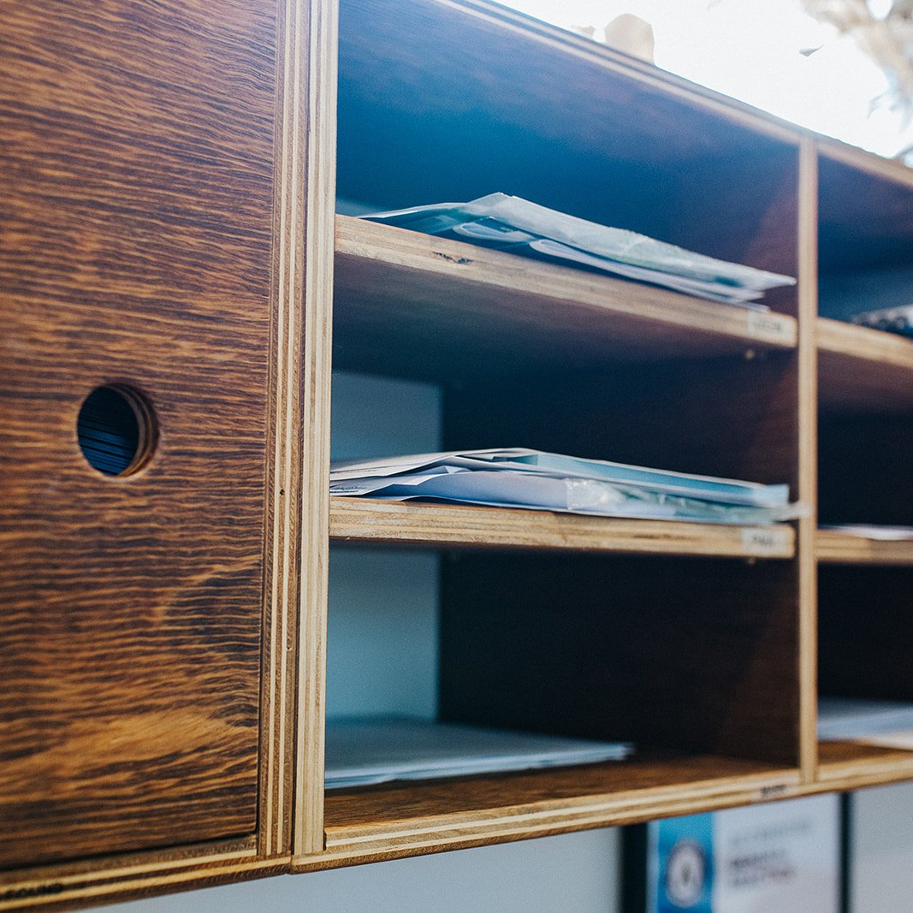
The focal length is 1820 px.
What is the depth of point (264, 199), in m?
0.809
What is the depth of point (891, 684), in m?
1.395
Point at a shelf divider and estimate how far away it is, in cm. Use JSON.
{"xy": [512, 311], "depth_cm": 96.8}
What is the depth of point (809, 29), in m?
1.443
